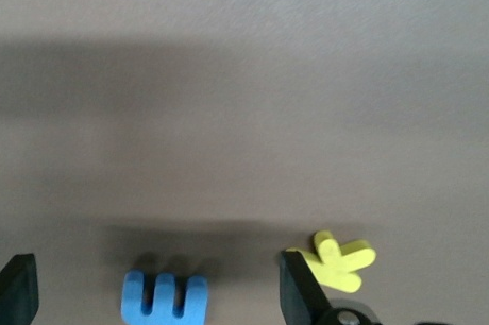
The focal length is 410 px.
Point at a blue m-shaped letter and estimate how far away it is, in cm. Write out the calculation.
Position in the image: (145, 314)
Opposite edges: (123, 298), (205, 306)
Apparent span = sqrt((205 - 123)^2 + (306 - 298)^2) = 82 px
True span ≈ 3.5 cm
Distance from the camera = focal length * true span / apparent span = 410 * 3.5 / 82 = 17.5 cm
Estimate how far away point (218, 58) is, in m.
0.160
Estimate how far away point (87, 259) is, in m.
0.179
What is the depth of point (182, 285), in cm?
18.1
